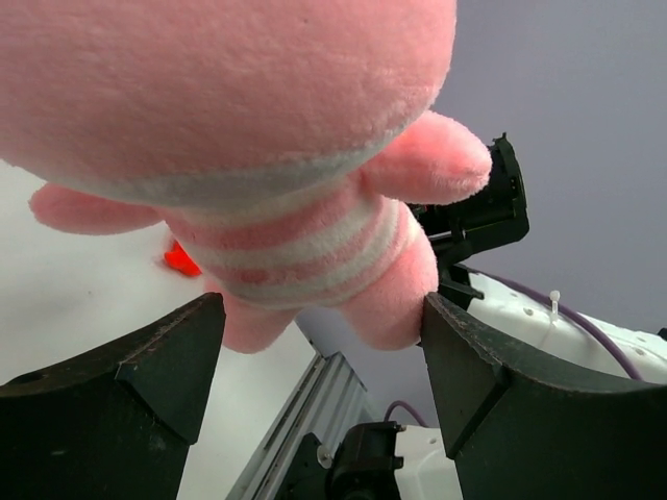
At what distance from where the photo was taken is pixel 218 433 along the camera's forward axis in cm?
43.0

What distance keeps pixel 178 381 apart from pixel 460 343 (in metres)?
0.074

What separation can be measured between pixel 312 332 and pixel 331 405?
141mm

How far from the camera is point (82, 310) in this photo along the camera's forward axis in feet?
1.231

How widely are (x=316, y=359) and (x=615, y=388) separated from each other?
654mm

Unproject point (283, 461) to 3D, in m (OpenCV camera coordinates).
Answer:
(-0.062, 0.245, 0.481)

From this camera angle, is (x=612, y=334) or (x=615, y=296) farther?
(x=615, y=296)

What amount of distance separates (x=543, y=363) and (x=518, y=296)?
0.265 metres

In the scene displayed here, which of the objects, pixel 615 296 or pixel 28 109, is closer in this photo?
pixel 28 109

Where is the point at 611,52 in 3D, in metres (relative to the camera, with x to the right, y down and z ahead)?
(0.329, -0.244, 0.484)

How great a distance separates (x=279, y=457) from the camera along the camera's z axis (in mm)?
487

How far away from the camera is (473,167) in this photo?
103 mm

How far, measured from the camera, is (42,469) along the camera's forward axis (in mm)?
62

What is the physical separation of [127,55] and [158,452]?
86mm

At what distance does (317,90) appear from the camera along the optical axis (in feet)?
0.236

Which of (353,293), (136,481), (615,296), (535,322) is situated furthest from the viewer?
(615,296)

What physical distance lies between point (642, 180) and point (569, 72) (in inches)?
6.47

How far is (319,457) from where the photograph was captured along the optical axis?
1.712 ft

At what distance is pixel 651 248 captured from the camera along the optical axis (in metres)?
0.525

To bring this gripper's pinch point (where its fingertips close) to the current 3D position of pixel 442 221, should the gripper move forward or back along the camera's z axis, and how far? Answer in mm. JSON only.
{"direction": "forward", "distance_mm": 164}

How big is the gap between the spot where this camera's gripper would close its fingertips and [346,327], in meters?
0.579

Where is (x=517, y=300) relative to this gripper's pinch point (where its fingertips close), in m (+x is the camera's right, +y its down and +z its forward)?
(0.148, 0.019, 0.169)

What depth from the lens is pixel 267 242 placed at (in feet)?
0.377

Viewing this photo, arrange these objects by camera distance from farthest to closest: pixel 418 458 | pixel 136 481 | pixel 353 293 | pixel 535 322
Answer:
1. pixel 418 458
2. pixel 535 322
3. pixel 353 293
4. pixel 136 481

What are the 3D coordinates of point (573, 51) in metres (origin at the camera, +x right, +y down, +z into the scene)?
(0.291, -0.251, 0.495)

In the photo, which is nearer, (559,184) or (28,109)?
(28,109)

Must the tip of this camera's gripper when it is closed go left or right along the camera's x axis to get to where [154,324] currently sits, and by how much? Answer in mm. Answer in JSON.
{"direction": "left", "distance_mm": 44}
